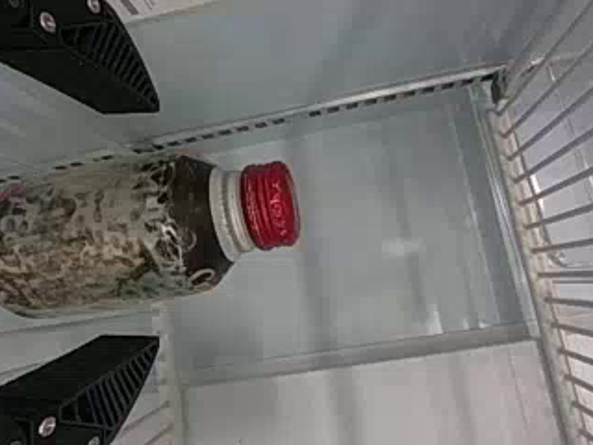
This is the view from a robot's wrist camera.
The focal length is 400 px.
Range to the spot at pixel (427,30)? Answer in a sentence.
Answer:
The distance from the camera to the spot at pixel (427,30) is 223 mm.
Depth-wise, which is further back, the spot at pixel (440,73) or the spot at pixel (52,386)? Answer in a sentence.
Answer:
Between the spot at pixel (440,73) and the spot at pixel (52,386), the greater distance from the camera belongs to the spot at pixel (440,73).
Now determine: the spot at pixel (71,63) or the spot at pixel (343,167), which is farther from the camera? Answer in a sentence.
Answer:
Between the spot at pixel (71,63) and the spot at pixel (343,167), the one lying at greater depth is the spot at pixel (343,167).
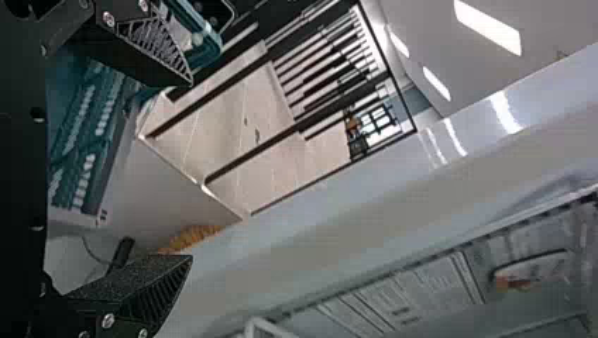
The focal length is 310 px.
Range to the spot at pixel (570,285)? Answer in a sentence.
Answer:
The distance from the camera to the spot at pixel (570,285) is 319 mm.
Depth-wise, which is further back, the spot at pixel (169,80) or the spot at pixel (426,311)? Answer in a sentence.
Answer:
Between the spot at pixel (169,80) and the spot at pixel (426,311), the greater distance from the camera belongs to the spot at pixel (426,311).
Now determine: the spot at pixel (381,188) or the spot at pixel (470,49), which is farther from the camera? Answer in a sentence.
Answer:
Between the spot at pixel (381,188) and the spot at pixel (470,49), the one lying at greater depth is the spot at pixel (470,49).
